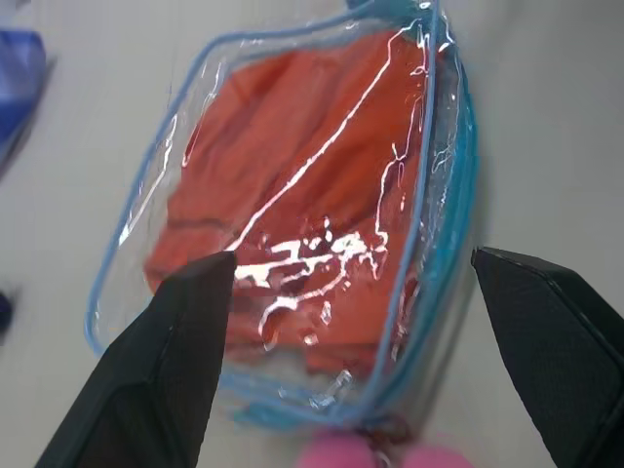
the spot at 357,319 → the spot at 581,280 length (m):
0.115
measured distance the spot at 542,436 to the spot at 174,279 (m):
0.078
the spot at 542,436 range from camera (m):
0.073
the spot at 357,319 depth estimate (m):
0.178
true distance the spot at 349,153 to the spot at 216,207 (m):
0.092
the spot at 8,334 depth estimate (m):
0.386
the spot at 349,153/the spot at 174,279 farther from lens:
spot at 349,153
